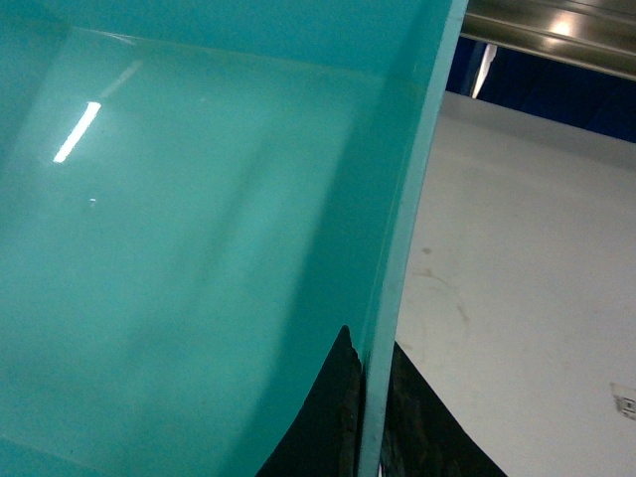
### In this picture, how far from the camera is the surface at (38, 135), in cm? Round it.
23

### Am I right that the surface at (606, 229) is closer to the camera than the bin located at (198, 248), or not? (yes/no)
No.

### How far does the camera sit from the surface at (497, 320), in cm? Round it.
28

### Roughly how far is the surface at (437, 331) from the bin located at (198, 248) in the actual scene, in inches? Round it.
7

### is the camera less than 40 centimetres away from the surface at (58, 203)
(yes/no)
Yes.

